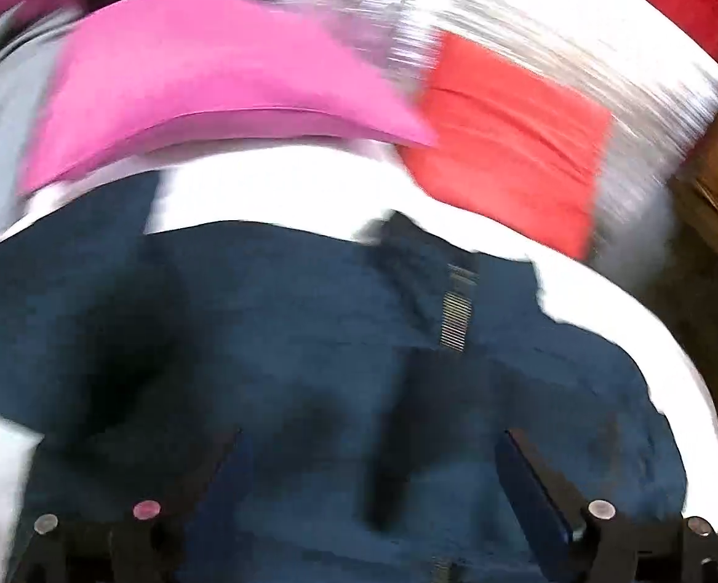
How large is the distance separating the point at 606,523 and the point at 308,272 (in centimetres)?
24.1

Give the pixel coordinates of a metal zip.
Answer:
(458, 312)

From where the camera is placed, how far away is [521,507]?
0.079 meters

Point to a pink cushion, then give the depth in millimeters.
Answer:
(199,78), 250 millimeters

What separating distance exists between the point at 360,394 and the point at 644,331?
538mm

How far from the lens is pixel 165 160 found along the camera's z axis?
12.65 inches

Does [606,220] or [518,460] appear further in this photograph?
[606,220]

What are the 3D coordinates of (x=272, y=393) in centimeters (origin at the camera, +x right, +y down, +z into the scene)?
(-4.9, 5.6, 20.1)

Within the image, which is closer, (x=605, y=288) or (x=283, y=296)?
(x=283, y=296)

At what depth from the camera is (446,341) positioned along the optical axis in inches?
10.42

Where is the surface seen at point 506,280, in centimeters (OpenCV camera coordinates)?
(12.9, -1.1, 31.5)

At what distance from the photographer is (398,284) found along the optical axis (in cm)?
28.5

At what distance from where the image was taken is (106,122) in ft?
0.717

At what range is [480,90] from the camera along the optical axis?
583mm

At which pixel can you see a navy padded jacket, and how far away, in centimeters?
(310,355), 22.6 centimeters

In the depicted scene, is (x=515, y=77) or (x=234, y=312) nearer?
(x=234, y=312)

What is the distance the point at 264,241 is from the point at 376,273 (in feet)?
0.293

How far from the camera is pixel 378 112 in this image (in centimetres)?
35.2

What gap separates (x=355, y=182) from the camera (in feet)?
1.256

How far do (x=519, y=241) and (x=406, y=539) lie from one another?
16.93 inches

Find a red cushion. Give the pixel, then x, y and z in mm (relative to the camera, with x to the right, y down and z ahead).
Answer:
(507, 158), at (243, -227, 567)
